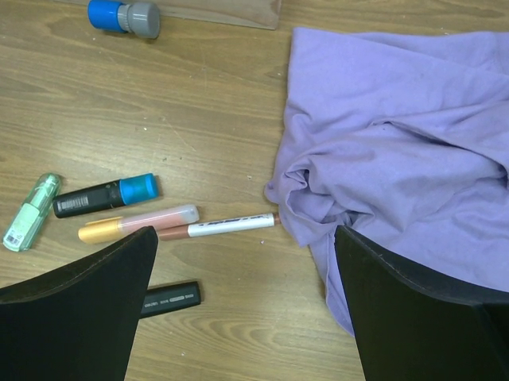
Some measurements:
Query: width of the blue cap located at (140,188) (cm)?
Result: 2.4
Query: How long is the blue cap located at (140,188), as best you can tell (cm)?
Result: 3.6
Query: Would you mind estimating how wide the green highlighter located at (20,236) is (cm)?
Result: 2.5
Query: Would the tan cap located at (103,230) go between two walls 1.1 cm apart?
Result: no
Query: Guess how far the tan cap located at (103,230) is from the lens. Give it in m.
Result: 0.303
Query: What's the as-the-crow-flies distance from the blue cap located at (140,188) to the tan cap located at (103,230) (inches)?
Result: 2.1
